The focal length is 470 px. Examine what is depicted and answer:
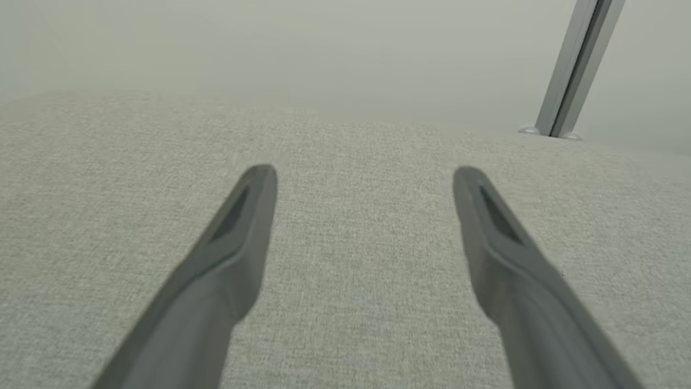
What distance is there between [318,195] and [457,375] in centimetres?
14.9

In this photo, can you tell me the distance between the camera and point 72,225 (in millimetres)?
281

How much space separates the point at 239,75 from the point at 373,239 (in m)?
0.56

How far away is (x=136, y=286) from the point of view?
0.25 metres

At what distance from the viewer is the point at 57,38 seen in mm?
774

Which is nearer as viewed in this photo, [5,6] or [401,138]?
[401,138]

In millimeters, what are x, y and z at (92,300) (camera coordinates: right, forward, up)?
(-121, 238, -50)

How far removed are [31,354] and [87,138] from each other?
205 mm

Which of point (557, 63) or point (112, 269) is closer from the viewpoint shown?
point (112, 269)

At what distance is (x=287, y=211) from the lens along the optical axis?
303 mm

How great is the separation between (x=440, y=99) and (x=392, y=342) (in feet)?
1.88

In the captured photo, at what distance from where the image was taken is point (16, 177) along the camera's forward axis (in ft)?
1.05

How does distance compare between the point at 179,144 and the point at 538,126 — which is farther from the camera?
the point at 538,126

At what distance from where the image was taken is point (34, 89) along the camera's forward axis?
0.84 metres

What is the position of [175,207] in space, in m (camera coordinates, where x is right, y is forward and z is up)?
(-0.105, 0.301, -0.007)

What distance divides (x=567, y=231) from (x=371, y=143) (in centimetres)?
17.0

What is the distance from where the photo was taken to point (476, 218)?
0.279 feet

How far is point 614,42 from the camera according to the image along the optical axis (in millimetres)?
648

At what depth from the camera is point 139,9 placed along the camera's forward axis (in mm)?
722

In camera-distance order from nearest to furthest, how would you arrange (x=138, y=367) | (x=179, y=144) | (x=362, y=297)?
(x=138, y=367) < (x=362, y=297) < (x=179, y=144)

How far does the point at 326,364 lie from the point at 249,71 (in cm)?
62.7

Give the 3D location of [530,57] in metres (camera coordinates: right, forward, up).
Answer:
(0.284, 0.678, 0.211)

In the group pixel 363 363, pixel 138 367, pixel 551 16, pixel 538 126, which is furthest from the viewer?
pixel 538 126
